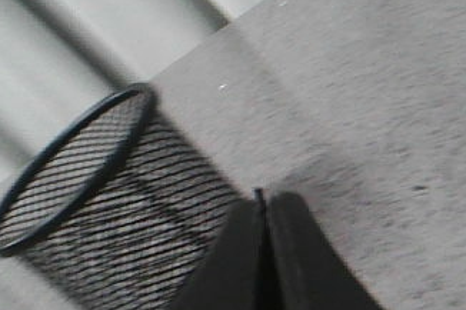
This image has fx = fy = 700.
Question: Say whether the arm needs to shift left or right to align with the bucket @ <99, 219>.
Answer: left

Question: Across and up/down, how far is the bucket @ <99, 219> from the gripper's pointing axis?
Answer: 57 millimeters left, then 65 millimeters down

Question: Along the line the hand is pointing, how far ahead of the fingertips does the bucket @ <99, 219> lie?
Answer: 109 millimeters

